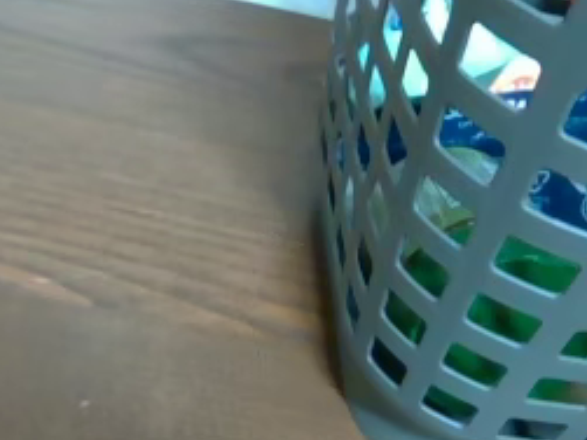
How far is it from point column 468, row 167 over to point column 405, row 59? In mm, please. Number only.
47
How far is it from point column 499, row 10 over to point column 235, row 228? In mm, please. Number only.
224
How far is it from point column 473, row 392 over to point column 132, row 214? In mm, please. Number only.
192
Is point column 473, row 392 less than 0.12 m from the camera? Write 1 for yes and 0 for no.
0
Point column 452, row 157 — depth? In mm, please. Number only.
203
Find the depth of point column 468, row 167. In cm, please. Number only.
20.1
